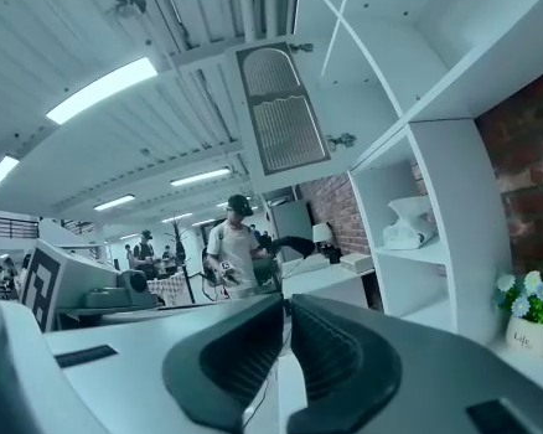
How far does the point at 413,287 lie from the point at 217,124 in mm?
2906

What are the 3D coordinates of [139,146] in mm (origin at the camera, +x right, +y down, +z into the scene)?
(-2067, -1049, 2519)

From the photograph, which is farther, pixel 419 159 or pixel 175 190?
pixel 175 190

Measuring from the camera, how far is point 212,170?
11.267 ft

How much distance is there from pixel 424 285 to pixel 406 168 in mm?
395

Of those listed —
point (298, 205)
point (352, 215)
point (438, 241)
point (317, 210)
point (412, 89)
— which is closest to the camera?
point (412, 89)

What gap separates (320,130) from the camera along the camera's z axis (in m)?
0.548

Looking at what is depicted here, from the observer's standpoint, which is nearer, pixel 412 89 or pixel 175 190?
pixel 412 89

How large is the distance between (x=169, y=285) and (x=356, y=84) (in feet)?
11.671

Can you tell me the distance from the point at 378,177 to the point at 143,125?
2.827 meters

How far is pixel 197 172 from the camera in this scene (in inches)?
136.83

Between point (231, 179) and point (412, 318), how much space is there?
11.741ft

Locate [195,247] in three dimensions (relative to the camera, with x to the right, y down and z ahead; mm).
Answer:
(-1506, 605, 3613)

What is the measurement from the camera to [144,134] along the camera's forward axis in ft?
7.525

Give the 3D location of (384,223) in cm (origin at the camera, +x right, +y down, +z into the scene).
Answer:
(33.7, 2.4, 50.3)

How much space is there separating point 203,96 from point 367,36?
2216 millimetres

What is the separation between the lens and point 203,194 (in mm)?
3582

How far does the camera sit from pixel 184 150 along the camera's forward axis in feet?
9.970

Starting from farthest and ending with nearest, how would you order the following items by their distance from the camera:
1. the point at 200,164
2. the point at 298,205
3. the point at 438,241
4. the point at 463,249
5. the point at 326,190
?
the point at 200,164 > the point at 298,205 > the point at 326,190 > the point at 438,241 > the point at 463,249

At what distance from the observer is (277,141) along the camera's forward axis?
22.04 inches

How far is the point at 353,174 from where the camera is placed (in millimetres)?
521

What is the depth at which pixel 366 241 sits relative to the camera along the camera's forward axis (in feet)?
3.833

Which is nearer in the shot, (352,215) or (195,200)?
(352,215)
